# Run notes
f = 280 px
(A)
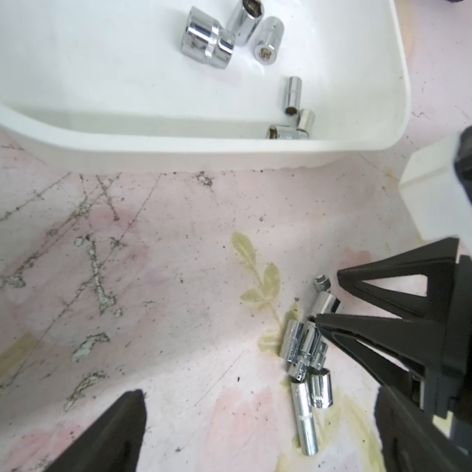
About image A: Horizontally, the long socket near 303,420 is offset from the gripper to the right.
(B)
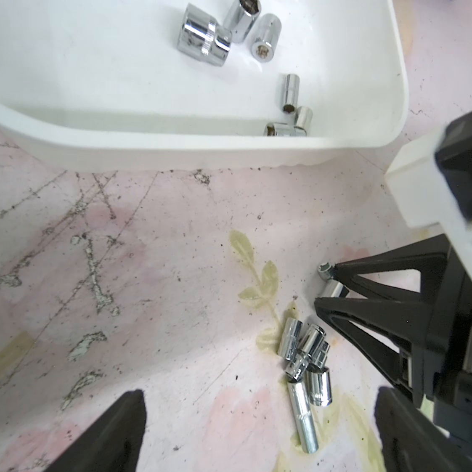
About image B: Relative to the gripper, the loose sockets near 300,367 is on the right.
